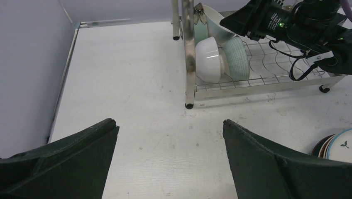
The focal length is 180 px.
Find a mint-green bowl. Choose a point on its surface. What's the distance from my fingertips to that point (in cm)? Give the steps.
Where the fingertips would meet: pixel (168, 121), depth ~ 14.9 cm
Mint-green bowl: pixel (236, 58), depth ~ 40.3 cm
Forward = object depth - fingertip depth = 40.3 - 14.9 = 25.4 cm
Right of the fingertips ~ 14.5 cm
Down from the fingertips ~ -11.5 cm
Straight-line distance = sqrt(forward**2 + right**2 + down**2) = sqrt(25.4**2 + 14.5**2 + (-11.5)**2) = 31.4 cm
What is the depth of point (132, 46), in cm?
59.4
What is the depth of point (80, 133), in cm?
10.7
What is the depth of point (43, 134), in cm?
48.0
